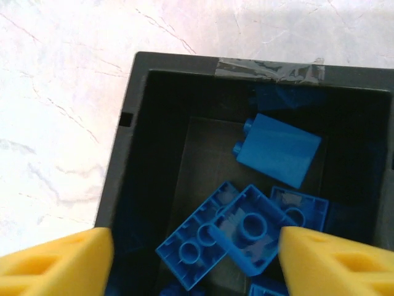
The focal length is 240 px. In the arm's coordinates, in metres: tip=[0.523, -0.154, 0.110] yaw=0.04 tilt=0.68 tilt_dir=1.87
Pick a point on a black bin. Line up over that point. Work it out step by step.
Black bin: pixel (132, 123)
Going straight down, the gripper lands at: (211, 226)
Offset right in the image ≈ -0.031 m
Offset up in the image ≈ 0.050 m
Image right, in the arm's axes = (cos(yaw), sin(yaw)) = (cos(0.04), sin(0.04)) = (0.999, 0.040)
Image up, in the arm's axes = (-sin(yaw), cos(yaw)) = (-0.040, 0.999)
Move = offset right × image right + offset up × image up = -0.031 × (0.999, 0.040) + 0.050 × (-0.040, 0.999) = (-0.033, 0.049) m
New position = tip + move = (0.523, -0.154) + (-0.033, 0.049) = (0.490, -0.105) m
Distance to move = √((-0.033)² + 0.049²) = 0.059 m
Already lined up (within 0.02 m)? 0.059 ≥ 0.02, so no
